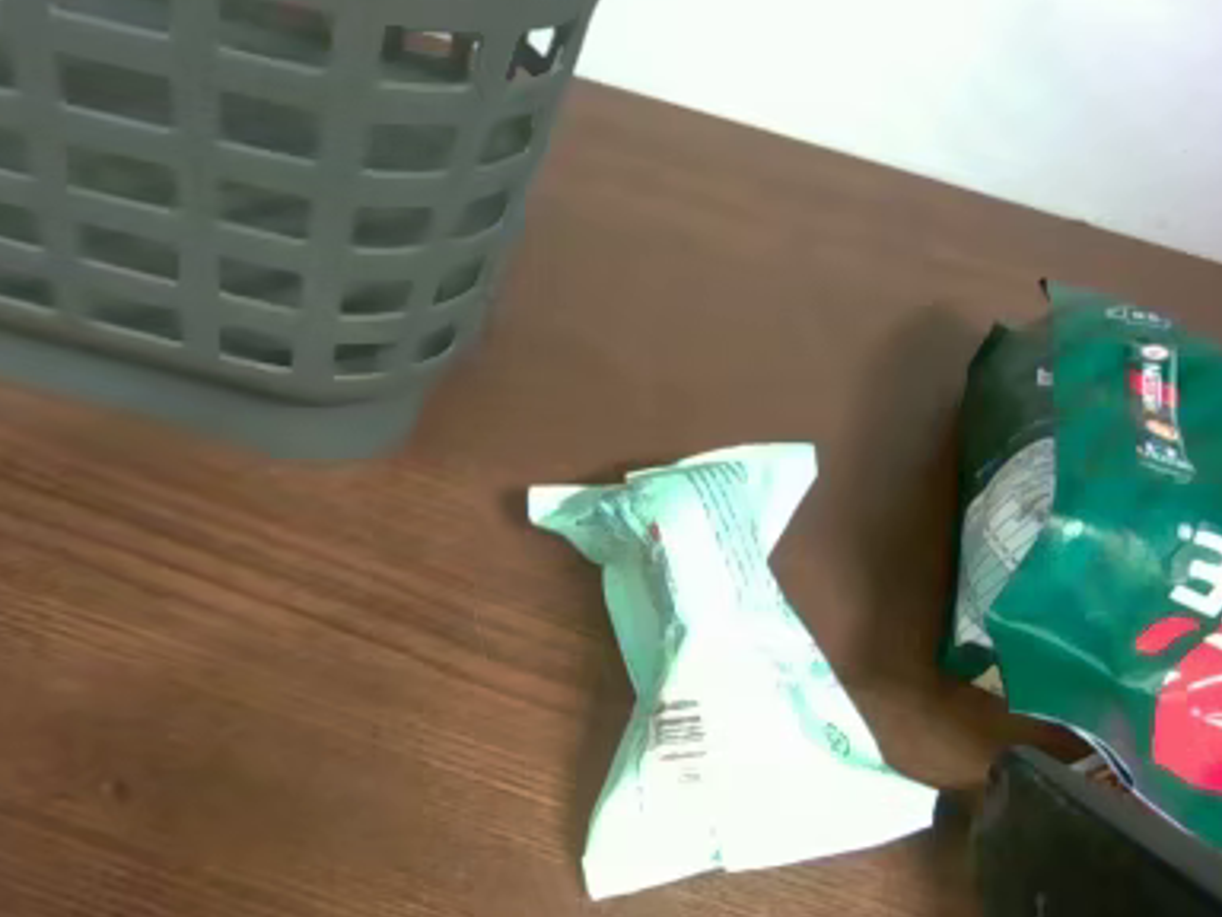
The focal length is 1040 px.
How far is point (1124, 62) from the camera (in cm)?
53.0
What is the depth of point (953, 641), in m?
0.30
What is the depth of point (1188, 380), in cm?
31.8
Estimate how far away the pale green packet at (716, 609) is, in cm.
25.9
